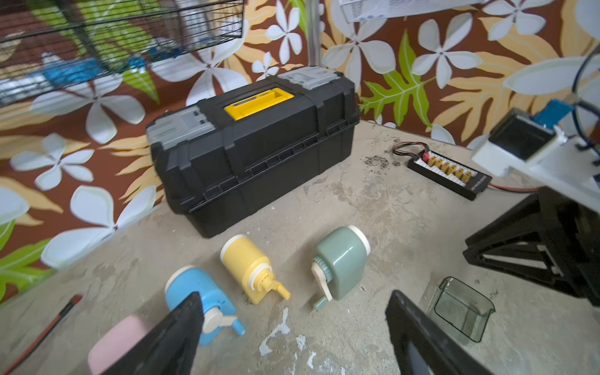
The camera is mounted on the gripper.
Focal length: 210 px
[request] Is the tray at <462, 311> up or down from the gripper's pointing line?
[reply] Down.
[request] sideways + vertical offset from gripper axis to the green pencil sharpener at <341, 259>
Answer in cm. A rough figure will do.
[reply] 5 cm to the right, then 11 cm down.
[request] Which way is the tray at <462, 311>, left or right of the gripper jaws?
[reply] Right.
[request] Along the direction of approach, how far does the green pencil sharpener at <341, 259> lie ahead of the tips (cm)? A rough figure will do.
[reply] Around 13 cm.
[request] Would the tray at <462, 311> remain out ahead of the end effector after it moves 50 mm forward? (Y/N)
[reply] Y.
